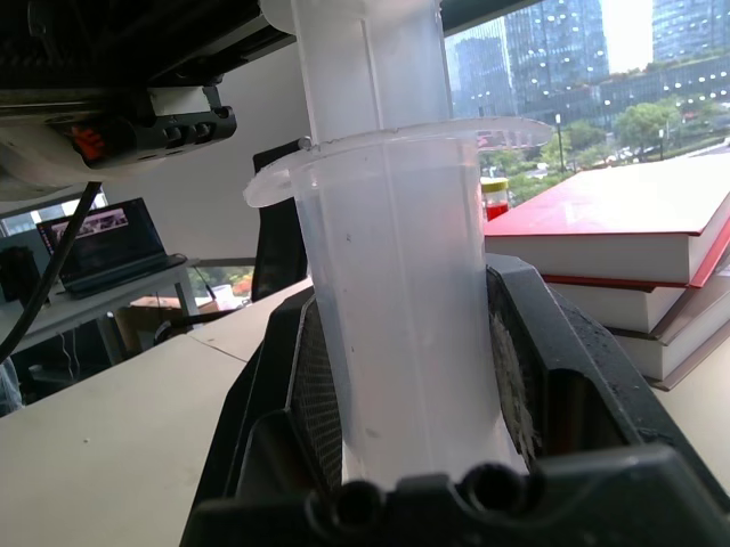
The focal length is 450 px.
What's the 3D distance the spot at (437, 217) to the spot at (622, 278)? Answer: 9.7 inches
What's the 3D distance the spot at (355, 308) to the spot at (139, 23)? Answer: 2.9 inches
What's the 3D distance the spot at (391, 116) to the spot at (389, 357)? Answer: 1.7 inches
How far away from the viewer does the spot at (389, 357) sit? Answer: 3.2 inches
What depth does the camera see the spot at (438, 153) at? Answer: 2.9 inches
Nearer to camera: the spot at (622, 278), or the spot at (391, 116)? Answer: the spot at (391, 116)
